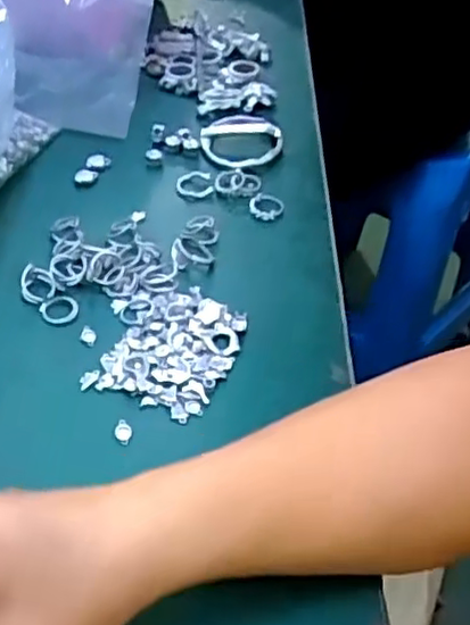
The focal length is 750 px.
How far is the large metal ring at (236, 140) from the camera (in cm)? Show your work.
Endpoints: (199, 143), (283, 143)
Real span ≈ 6.2 cm
Apparent span = 283 − 199 = 84 px
Depth = focal length × real span / apparent span = 750 × 6.2 / 84 = 55.4 cm
